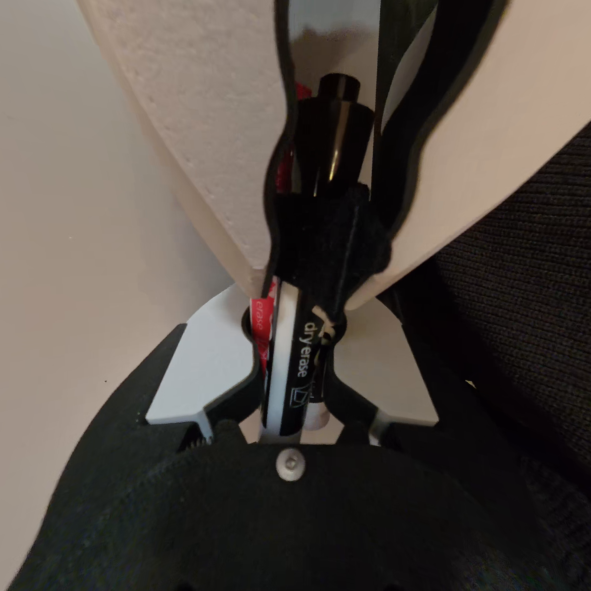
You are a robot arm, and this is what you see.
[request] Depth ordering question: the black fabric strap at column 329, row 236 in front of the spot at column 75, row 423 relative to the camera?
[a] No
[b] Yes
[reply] b
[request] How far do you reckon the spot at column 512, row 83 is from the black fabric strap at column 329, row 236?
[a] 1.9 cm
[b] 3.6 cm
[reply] b
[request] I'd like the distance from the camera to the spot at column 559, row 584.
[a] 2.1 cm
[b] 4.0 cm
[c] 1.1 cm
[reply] b
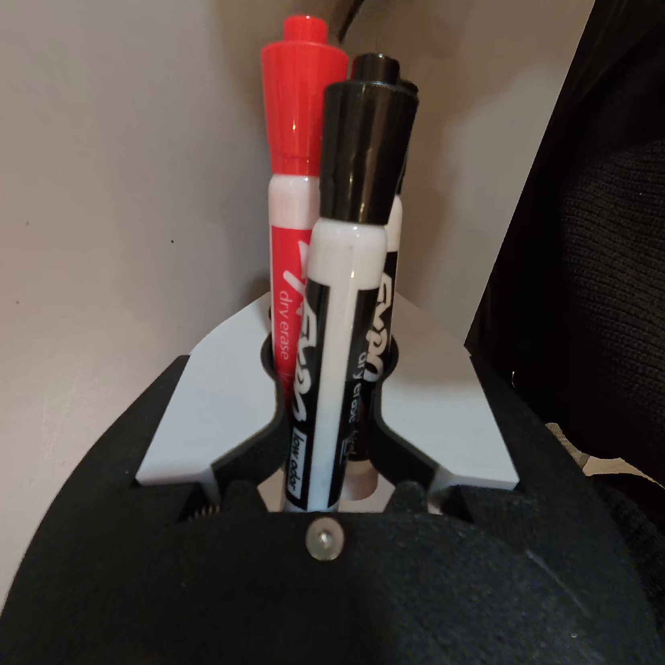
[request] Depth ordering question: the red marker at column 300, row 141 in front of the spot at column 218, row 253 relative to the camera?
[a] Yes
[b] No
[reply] a
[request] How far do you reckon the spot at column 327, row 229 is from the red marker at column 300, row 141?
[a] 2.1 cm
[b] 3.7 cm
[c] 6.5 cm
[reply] a
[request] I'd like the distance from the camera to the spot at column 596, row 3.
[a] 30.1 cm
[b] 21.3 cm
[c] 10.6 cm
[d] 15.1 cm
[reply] b
